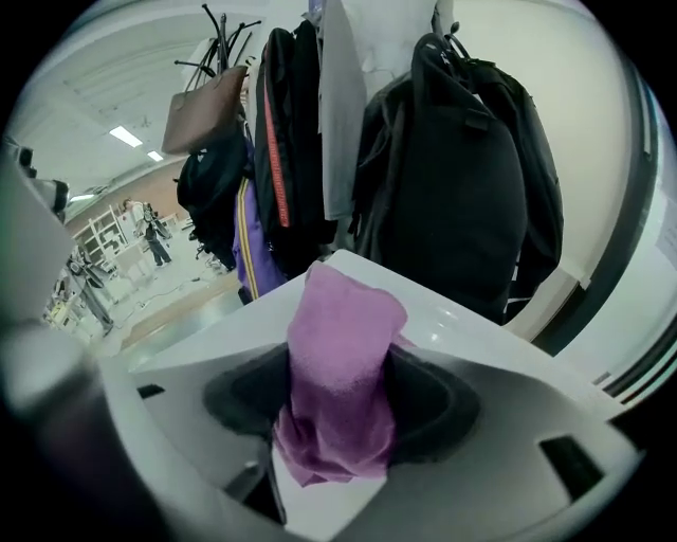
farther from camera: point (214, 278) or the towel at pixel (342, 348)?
Probably point (214, 278).
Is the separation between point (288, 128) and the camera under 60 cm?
yes
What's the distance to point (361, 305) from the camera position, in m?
The camera is 0.097 m from point (361, 305).
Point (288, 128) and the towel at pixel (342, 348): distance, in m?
Somewhere around 0.475 m.
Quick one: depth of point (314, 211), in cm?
It's about 40.3 cm away.
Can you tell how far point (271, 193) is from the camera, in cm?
Around 40.9 cm.
